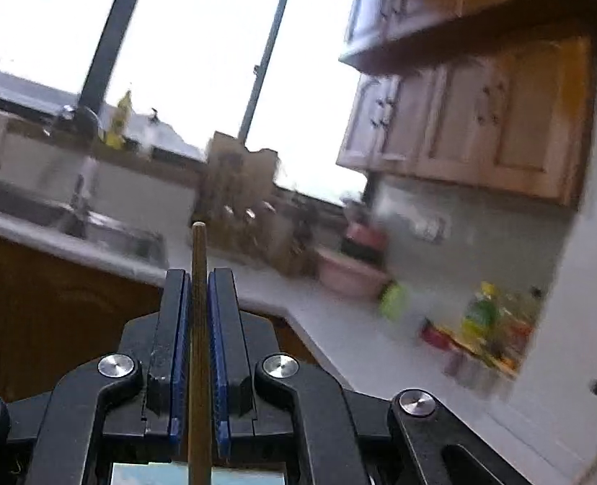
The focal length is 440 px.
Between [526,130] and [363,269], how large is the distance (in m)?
0.817

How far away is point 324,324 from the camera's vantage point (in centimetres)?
120.8

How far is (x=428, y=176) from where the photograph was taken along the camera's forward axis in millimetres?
1249

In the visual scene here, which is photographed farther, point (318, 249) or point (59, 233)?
point (318, 249)

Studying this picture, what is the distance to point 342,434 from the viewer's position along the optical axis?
0.207 feet

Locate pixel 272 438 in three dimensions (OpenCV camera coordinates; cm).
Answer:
(-0.3, 3.3, 6.9)

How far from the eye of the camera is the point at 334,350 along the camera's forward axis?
3.365 feet

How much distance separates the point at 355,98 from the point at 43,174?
1.298m

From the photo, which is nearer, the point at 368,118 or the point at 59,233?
the point at 59,233

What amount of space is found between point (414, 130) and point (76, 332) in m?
1.173

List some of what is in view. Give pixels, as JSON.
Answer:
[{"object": "wooden chopstick", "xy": [197, 415]}]

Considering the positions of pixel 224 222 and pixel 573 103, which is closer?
pixel 573 103

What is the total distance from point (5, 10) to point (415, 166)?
1.742 meters

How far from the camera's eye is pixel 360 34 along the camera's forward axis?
159.8 cm

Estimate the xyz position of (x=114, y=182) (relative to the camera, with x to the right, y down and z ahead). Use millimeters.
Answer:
(-679, -214, 1538)

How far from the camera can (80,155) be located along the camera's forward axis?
1478 millimetres

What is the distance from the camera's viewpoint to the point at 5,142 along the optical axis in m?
1.361

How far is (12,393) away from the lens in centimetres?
105.5
